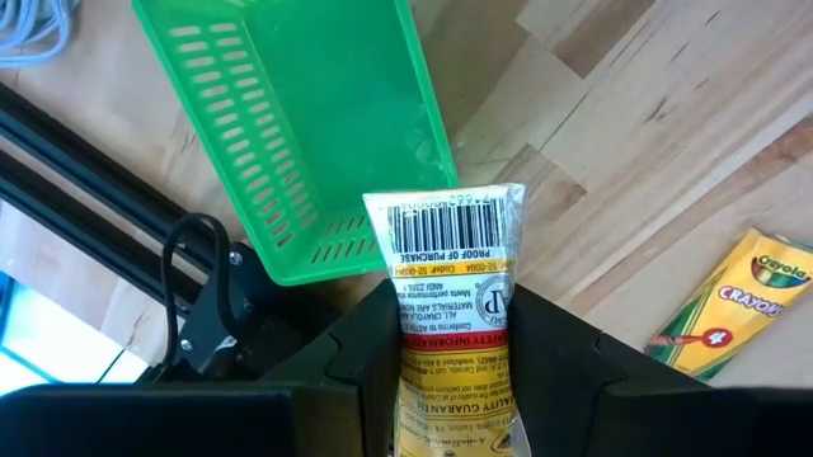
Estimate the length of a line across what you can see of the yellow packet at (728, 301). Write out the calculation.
True span ≈ 3.8 cm
Opposite edges: (705, 281), (760, 330)
Apparent span = √((760 - 705)² + (330 - 281)²) = 74 px
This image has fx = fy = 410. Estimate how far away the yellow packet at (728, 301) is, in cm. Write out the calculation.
Depth = focal length × true span / apparent span = 410 × 3.8 / 74 = 21.1 cm
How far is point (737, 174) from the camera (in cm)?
20.3
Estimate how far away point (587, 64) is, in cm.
19.5
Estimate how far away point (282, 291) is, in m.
0.274
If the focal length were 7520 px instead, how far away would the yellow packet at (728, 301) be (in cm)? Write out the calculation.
Depth = focal length × true span / apparent span = 7520 × 3.8 / 74 = 386.2 cm
